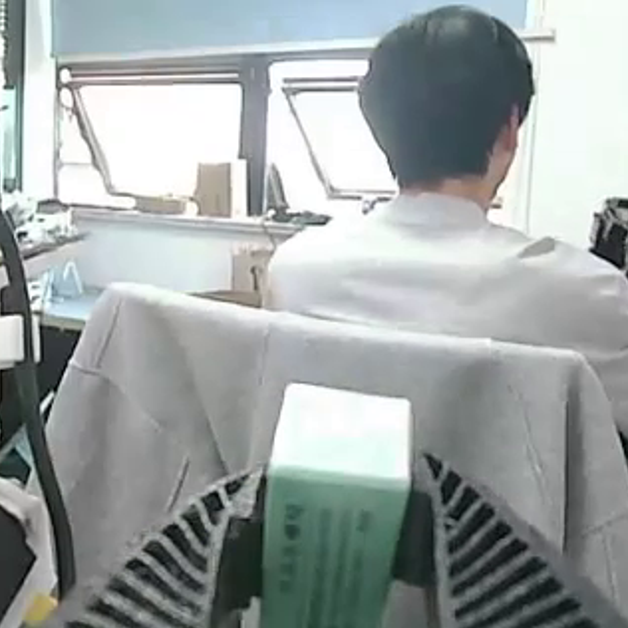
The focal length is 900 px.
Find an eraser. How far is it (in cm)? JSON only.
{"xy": [326, 585], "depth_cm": 12.8}
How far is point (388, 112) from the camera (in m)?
0.929
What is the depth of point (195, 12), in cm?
261.0
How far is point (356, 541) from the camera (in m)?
0.124
